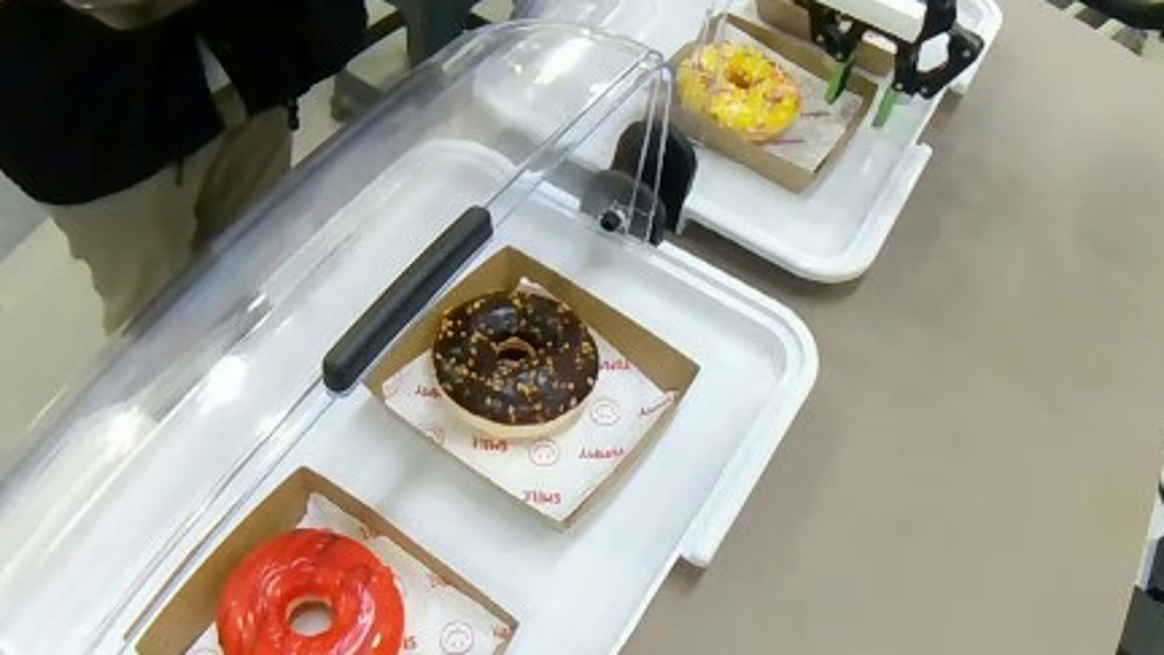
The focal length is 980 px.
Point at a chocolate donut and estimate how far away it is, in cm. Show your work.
Pixel: (513, 354)
Edges: (435, 363), (596, 363)
Span in the image = 596 − 435 = 161 px
Physical span ≈ 9.0 cm
Distance = focal length × physical span ÷ span in the image = 980 × 9.0 ÷ 161 = 54.8 cm
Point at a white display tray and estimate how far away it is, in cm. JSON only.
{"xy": [572, 588], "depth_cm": 50.0}
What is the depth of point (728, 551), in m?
0.536
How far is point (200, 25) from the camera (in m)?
0.691
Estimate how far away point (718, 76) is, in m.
0.682
